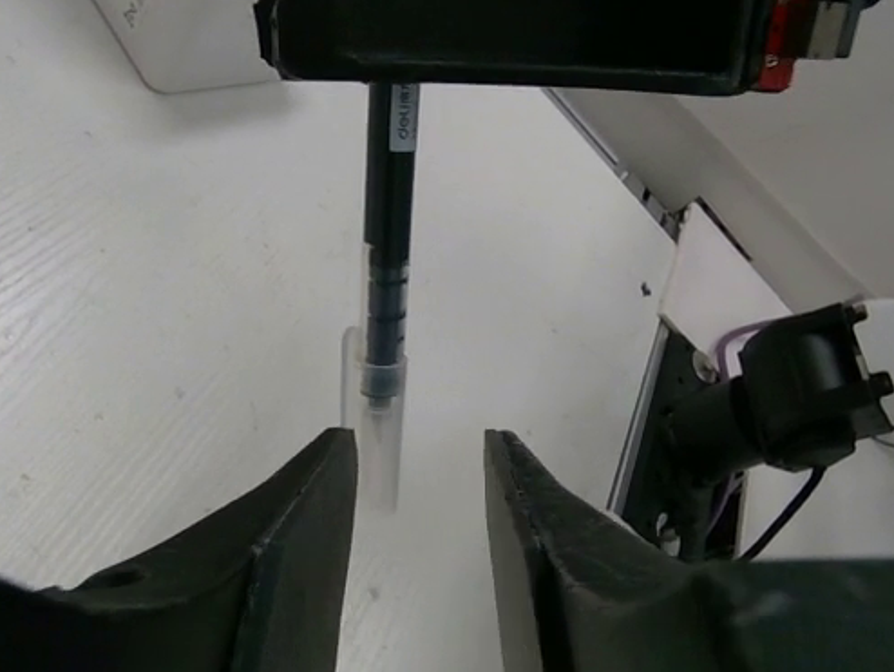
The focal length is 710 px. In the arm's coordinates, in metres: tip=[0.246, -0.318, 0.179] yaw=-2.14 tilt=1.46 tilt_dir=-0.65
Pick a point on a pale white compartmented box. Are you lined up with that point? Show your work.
Pale white compartmented box: pixel (189, 37)
Spot straight below the gripper: (166, 595)
Gap right in the image ≈ -0.053 m (as if seen from straight overhead; perspective puts the point's pixel right of the landing spot)
Gap up in the image ≈ 0.237 m
Image right, in the arm's axes = (cos(yaw), sin(yaw)) = (cos(-2.14), sin(-2.14)) = (-0.539, -0.842)
Image up, in the arm's axes = (-sin(yaw), cos(yaw)) = (0.842, -0.539)
Move = gap right * image right + gap up * image up = -0.053 * (-0.539, -0.842) + 0.237 * (0.842, -0.539) = (0.228, -0.083) m
New position = tip + move = (0.246, -0.318) + (0.228, -0.083) = (0.474, -0.401) m
Length of the move = sqrt(0.228^2 + (-0.083)^2) = 0.243 m
Lined up (within 0.02 m)? 0.243 >= 0.02, so no
